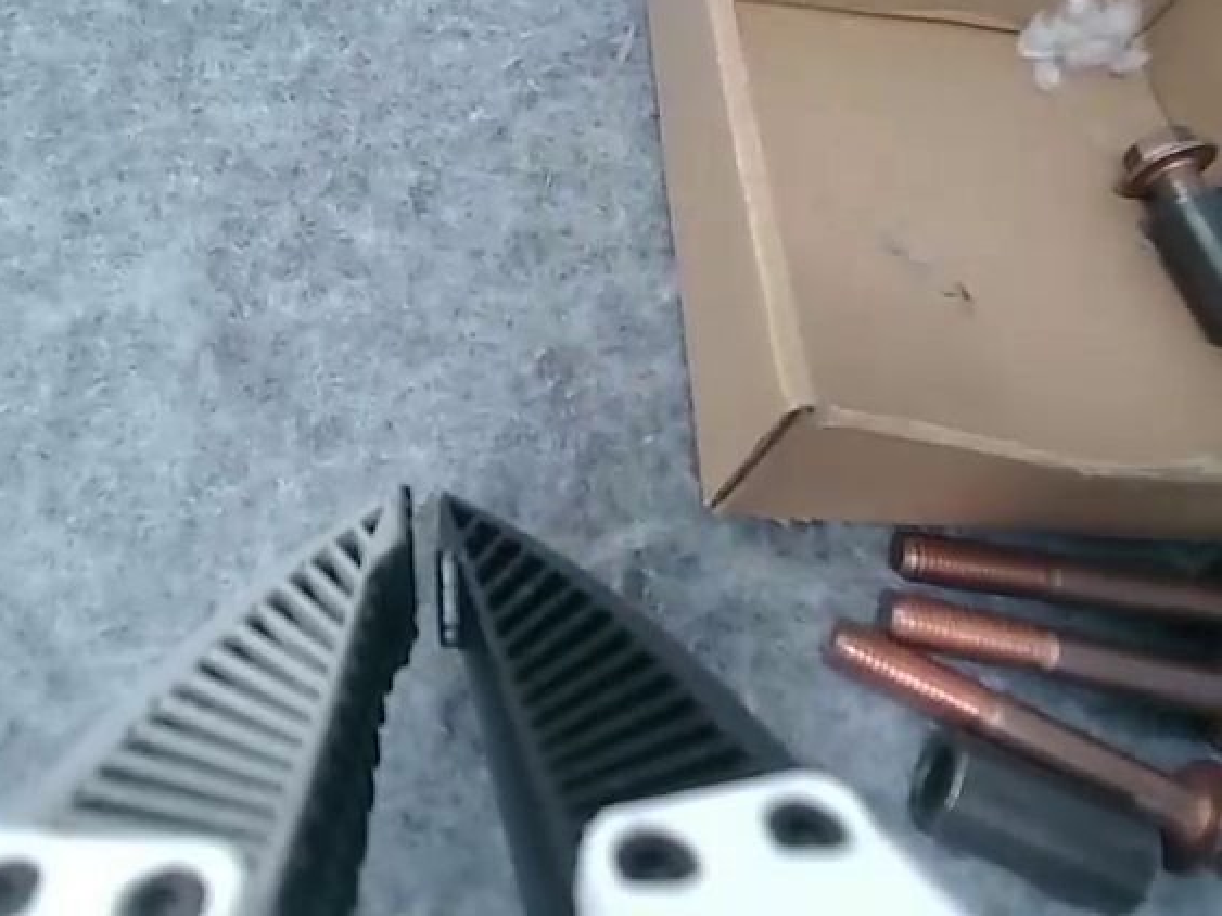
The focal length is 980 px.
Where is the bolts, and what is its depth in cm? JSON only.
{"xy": [1049, 578], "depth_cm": 18.9}
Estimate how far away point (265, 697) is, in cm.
9.3
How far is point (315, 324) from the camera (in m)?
0.205
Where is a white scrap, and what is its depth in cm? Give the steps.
Position in the image: (1082, 33)
Edge pixels: (1019, 49), (1143, 24)
Size in the image = √((1143 − 1019)² + (49 − 24)²) = 126 px
Actual size ≈ 3.4 cm
Depth = focal length × actual size / size in the image = 980 × 3.4 / 126 = 26.4 cm
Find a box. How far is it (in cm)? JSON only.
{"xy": [875, 289], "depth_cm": 22.4}
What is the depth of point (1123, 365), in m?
0.224
